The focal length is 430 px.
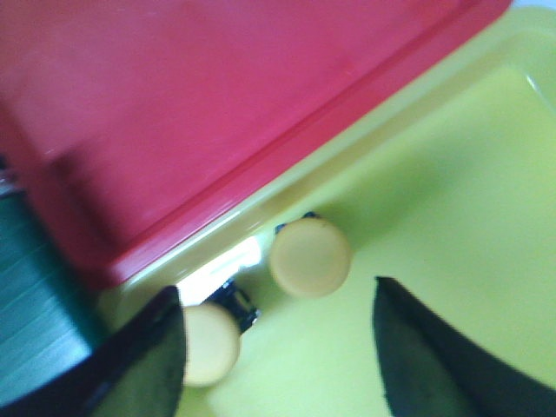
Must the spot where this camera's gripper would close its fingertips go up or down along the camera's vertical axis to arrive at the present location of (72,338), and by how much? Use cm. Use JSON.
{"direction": "down", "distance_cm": 3.8}

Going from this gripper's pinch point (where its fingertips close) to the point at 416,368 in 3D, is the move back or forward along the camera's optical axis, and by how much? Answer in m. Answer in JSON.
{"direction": "back", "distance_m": 0.029}

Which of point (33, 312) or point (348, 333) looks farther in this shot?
point (348, 333)

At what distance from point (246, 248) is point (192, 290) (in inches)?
1.75

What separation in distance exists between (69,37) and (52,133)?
0.218 ft

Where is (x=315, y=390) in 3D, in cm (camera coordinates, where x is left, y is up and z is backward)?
(-2.6, -12.2, -27.3)

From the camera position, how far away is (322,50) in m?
0.285

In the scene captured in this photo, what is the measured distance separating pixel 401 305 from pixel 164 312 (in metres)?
0.053

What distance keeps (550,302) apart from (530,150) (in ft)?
0.309

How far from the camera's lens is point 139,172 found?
28.8cm

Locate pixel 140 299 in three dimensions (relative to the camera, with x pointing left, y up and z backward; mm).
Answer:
(83, -62, -264)

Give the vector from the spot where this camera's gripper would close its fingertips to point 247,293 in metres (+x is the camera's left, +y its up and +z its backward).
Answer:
(0.021, -0.030, -0.162)

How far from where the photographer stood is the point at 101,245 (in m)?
0.276

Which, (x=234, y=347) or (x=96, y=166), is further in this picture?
(x=96, y=166)

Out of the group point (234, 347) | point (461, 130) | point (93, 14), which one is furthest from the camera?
point (93, 14)

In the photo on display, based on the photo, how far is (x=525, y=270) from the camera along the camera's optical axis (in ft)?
0.872

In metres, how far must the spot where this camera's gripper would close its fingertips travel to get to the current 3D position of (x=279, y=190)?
0.140

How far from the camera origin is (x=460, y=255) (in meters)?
0.269

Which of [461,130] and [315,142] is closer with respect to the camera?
[315,142]

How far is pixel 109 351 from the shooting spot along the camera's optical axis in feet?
0.265

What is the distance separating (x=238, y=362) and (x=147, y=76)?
19.9cm

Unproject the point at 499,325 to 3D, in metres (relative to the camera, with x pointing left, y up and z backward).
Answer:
(-0.138, -0.078, -0.266)

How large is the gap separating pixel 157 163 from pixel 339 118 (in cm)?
12.4

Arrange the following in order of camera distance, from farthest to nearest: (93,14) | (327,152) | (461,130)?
(93,14), (461,130), (327,152)

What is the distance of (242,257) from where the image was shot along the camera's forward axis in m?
0.280

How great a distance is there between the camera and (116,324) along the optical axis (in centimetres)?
25.2

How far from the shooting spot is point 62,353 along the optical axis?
0.214m
